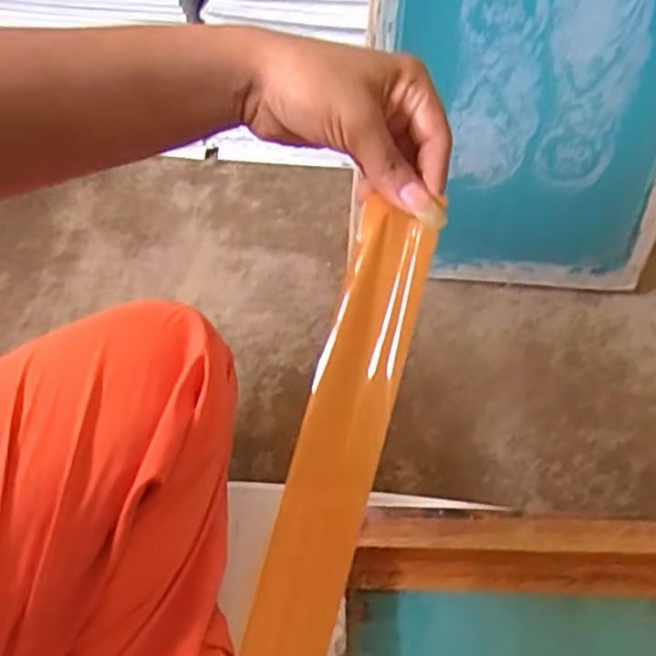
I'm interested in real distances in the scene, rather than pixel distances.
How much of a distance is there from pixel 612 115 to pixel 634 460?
1.215ft

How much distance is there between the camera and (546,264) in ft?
2.86

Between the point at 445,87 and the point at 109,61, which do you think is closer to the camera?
the point at 109,61

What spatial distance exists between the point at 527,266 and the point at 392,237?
54.6cm

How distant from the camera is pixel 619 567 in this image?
2.048 ft

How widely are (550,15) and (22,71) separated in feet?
1.72

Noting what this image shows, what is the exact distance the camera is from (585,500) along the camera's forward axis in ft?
2.44

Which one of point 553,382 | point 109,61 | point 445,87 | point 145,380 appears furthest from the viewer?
point 553,382

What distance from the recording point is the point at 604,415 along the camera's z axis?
0.80m

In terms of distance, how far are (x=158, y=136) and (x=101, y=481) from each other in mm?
245

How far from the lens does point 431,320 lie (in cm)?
86.7

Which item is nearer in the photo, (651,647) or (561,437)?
(651,647)

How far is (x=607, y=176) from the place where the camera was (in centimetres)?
79.1

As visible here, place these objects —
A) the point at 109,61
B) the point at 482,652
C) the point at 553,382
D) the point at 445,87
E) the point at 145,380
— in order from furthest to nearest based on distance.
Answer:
the point at 553,382 → the point at 445,87 → the point at 482,652 → the point at 145,380 → the point at 109,61

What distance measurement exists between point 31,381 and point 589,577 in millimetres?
488

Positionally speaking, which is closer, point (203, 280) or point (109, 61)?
point (109, 61)

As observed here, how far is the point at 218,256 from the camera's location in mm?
912

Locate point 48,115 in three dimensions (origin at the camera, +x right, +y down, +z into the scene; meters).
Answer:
(-0.147, -0.113, 0.374)

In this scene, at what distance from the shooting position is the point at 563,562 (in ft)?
2.02

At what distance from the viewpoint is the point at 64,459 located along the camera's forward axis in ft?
1.63

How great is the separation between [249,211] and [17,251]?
11.52 inches

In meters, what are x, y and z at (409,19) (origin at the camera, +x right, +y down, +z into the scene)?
(0.080, -0.306, 0.686)

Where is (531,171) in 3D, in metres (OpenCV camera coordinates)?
(0.230, -0.178, 0.790)
